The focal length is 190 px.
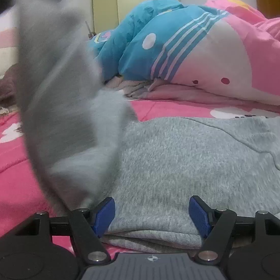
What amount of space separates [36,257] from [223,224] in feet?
0.26

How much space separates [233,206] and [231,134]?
135mm

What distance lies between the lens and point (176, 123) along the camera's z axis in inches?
11.17

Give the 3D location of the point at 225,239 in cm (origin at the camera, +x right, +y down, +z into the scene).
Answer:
(3.3, 3.9, 6.1)

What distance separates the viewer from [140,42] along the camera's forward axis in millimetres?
563

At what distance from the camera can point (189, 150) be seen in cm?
22.3

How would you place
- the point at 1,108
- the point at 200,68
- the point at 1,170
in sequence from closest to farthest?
the point at 1,170, the point at 200,68, the point at 1,108

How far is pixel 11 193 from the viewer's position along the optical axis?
0.661 ft

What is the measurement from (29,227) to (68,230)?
0.02 meters

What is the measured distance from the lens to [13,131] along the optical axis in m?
0.49

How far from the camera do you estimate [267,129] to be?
20.5 cm

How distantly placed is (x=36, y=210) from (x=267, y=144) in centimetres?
26.9

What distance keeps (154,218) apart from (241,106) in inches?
17.35

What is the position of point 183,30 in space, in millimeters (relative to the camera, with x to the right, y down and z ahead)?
(110, -296, 437)

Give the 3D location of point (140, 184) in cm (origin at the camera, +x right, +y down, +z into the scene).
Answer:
(0.1, 4.3, 17.7)

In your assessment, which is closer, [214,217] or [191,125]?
[214,217]

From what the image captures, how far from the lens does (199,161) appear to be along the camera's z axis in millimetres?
202

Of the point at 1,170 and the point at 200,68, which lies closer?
the point at 1,170

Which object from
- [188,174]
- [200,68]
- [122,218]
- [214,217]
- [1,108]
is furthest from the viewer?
[1,108]

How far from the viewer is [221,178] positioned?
16.6 centimetres

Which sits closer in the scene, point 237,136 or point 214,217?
point 214,217

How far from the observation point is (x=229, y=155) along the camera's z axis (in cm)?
20.0

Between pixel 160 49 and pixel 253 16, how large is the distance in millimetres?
413
